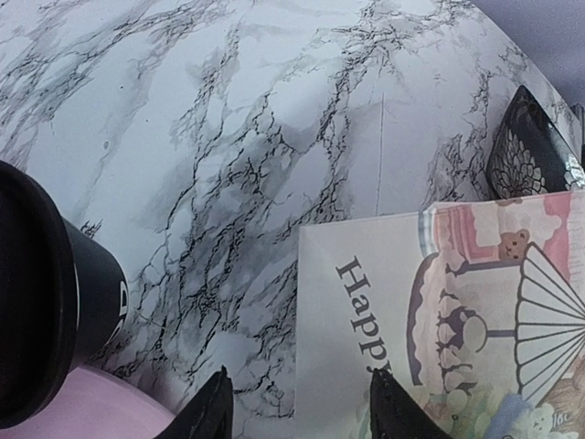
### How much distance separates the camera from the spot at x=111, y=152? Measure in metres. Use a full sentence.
Looking through the camera, the spot at x=111, y=152 is about 0.181 metres away.

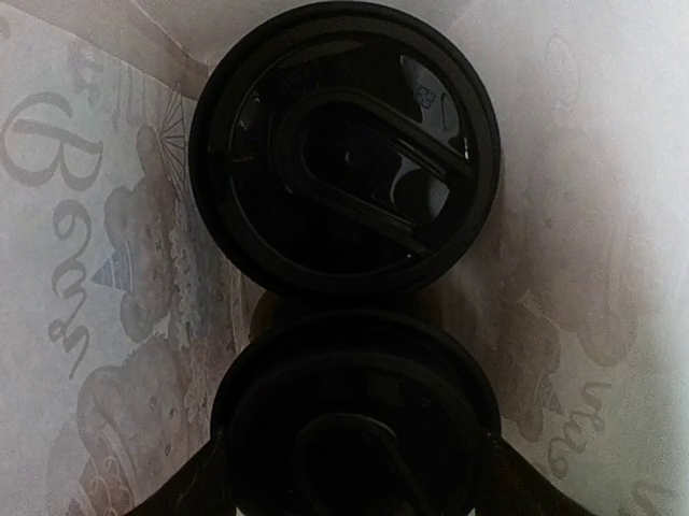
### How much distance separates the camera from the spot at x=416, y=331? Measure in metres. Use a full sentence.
Looking through the camera, the spot at x=416, y=331 is about 0.093 metres away.

